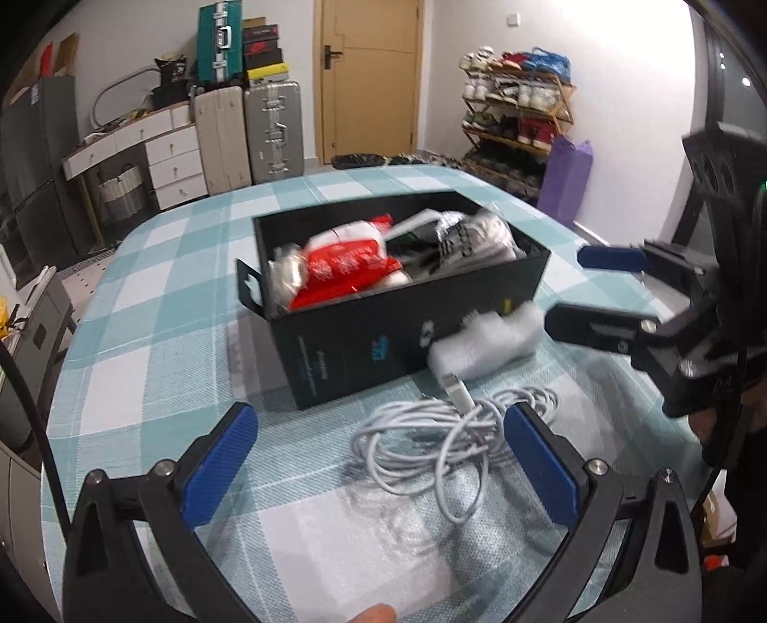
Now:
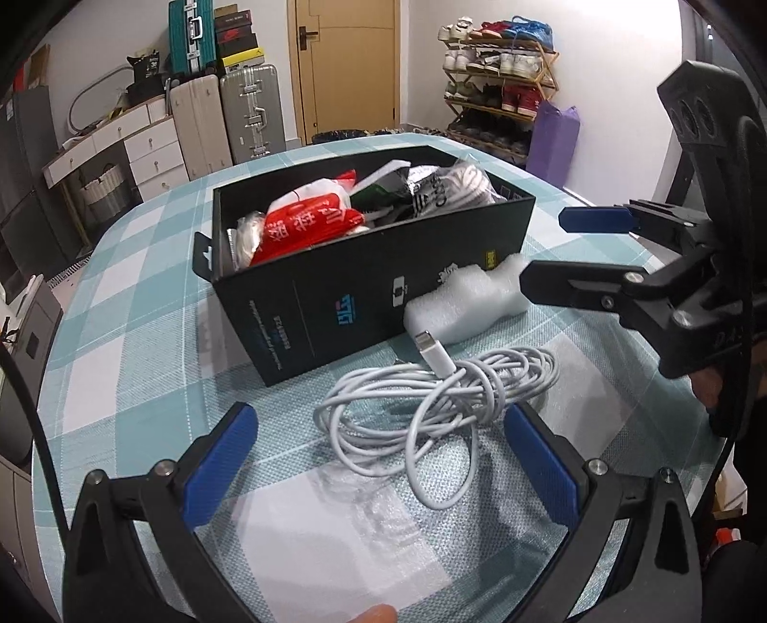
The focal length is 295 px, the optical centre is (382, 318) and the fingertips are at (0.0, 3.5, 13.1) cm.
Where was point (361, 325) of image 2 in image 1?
[389, 361]
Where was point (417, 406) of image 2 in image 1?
[441, 437]
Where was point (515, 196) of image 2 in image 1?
[533, 249]
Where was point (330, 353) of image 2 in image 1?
[359, 384]
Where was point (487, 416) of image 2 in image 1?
[497, 446]
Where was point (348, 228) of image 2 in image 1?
[386, 274]
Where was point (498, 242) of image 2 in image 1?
[514, 291]
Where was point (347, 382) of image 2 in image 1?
[382, 413]
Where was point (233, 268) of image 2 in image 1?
[276, 300]
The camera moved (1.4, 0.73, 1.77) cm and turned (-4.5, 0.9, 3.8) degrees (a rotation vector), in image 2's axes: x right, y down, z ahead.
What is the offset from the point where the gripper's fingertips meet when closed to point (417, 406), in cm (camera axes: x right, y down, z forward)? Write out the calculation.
Match in image 1: (441, 437)
Lens distortion: too large to triangulate
Depth by eye ≈ 14.0 cm
Right of the camera = (x - centre x) * depth / focal length = (417 - 382) * 14.0 / 295 = 1.7 cm
Down from the camera = (y - centre y) * depth / focal length = (406 - 318) * 14.0 / 295 = 4.2 cm
From the fingertips = (right, down, depth) - fingertips = (1.7, 4.2, 14.0) - (0.0, 3.5, 13.1) = (1.7, 0.7, 0.9) cm
If I closed now, would that point be between the fingertips? maybe
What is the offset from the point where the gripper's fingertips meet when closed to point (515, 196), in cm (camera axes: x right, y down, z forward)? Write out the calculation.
Match in image 1: (533, 249)
Lens distortion: too large to triangulate
Depth by eye ≈ 16.0 cm
Right of the camera ≈ 8.3 cm
Down from the camera ≈ -7.7 cm
From the fingertips = (right, down, depth) - fingertips = (8.3, -7.7, 16.0) - (0.0, 3.5, 13.1) = (8.3, -11.2, 2.9) cm
If I closed now, would that point be between the fingertips? no
